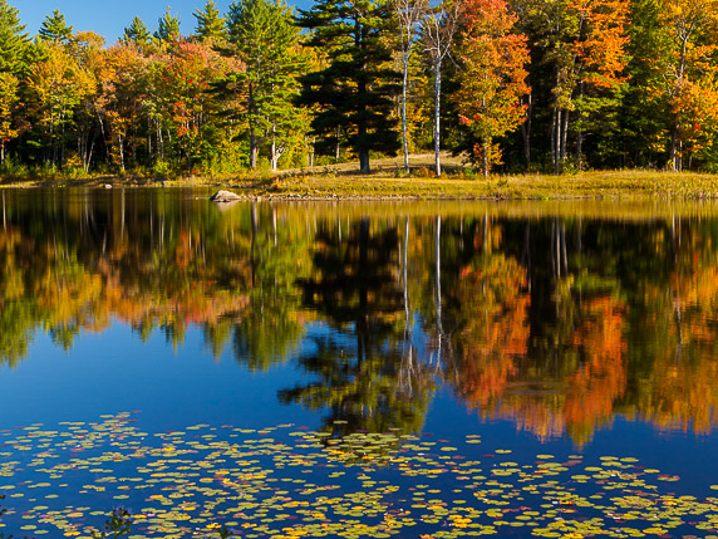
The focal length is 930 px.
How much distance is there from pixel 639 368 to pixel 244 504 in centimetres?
705

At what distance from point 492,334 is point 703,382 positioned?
443cm

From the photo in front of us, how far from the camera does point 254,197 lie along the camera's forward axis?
6300cm

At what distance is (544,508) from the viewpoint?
7703 millimetres

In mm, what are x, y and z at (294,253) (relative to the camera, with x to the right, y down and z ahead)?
(-1998, -499, 29351)

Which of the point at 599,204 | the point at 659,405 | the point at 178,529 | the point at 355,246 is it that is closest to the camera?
the point at 178,529

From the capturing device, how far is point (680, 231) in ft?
110

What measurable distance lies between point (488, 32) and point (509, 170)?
37.1 feet

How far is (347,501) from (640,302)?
1225 centimetres

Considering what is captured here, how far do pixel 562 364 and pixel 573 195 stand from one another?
46.0m

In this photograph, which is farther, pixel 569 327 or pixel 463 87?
pixel 463 87

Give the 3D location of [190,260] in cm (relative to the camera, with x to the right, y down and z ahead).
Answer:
(-490, -24, 2761)

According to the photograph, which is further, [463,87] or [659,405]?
[463,87]

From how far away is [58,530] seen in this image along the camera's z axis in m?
7.53

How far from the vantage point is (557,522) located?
7.38m

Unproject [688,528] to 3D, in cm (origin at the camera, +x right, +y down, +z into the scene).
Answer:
(261, 204, 718)

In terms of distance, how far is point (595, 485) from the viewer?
8.28m

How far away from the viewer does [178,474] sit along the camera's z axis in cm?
907

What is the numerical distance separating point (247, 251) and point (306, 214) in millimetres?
18544

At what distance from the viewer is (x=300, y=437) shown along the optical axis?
33.8 feet

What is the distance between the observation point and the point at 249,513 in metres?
7.85

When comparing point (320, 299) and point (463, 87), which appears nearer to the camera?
point (320, 299)

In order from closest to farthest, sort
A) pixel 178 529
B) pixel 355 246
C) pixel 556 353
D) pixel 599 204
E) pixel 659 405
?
1. pixel 178 529
2. pixel 659 405
3. pixel 556 353
4. pixel 355 246
5. pixel 599 204
